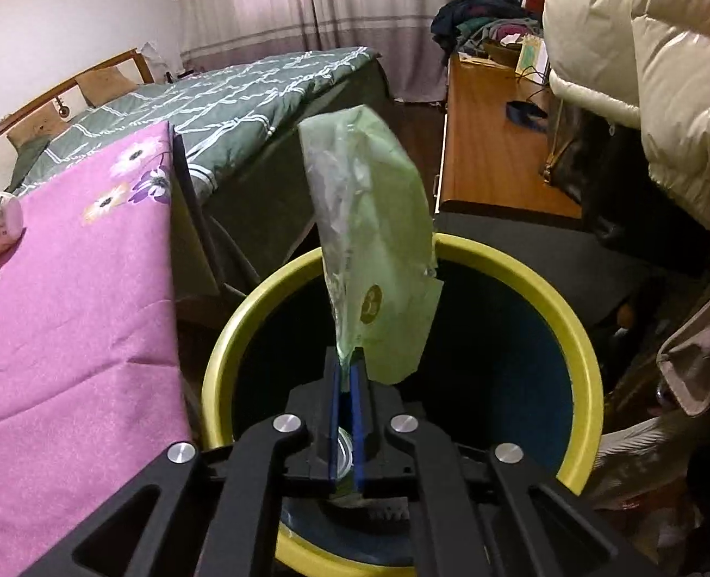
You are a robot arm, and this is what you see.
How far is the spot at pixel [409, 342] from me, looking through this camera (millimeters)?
About 151 mm.
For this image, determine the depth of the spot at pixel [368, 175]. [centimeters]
About 12.6 cm.
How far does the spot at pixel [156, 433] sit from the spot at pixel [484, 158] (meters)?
About 0.658 m.
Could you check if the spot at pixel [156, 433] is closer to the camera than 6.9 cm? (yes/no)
No.
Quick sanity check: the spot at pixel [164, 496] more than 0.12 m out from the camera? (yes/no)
No.
